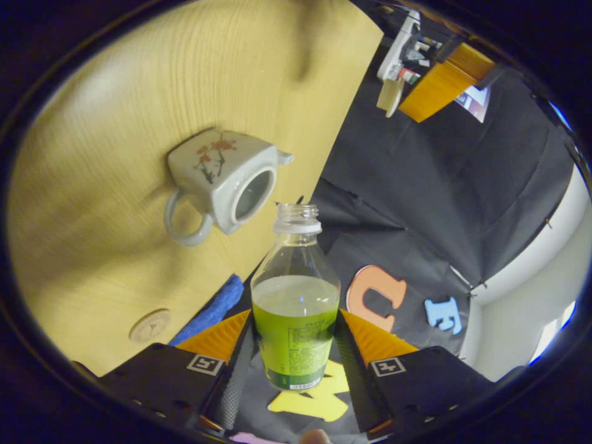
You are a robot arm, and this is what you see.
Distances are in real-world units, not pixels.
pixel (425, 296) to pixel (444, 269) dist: 31.5 cm.
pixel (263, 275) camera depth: 11.7 cm.
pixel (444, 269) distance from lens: 95.8 cm.
